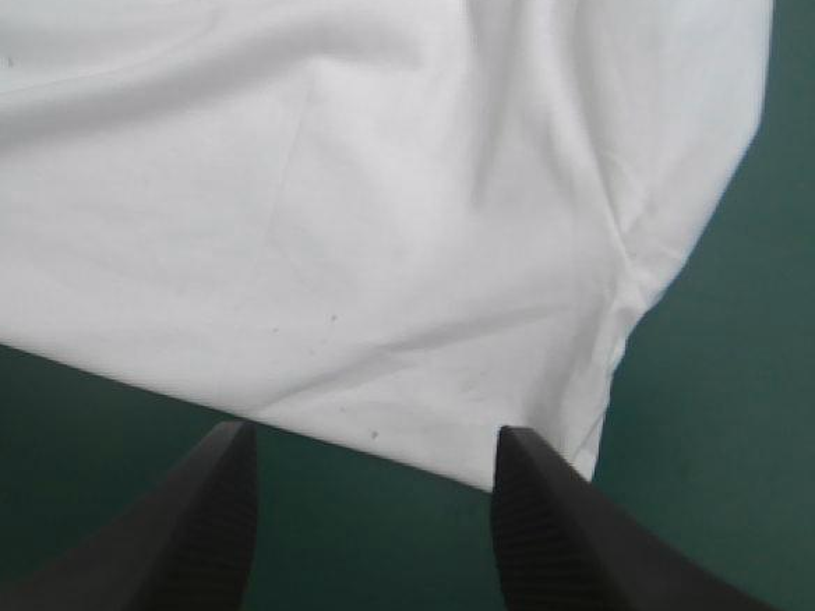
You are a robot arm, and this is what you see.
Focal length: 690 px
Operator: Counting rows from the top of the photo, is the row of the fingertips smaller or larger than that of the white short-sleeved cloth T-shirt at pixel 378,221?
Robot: Larger.
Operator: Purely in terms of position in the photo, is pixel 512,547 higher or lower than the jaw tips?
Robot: Lower.
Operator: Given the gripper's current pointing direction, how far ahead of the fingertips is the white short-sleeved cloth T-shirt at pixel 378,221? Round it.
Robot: 0.17 metres.
